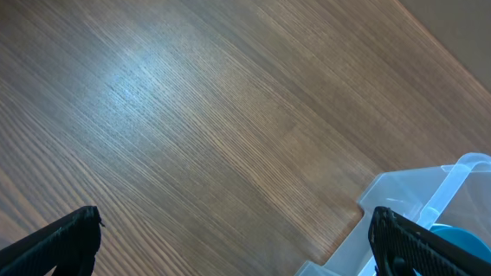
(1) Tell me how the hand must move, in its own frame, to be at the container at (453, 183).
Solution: Right 20 cm, down 9 cm and forward 14 cm.
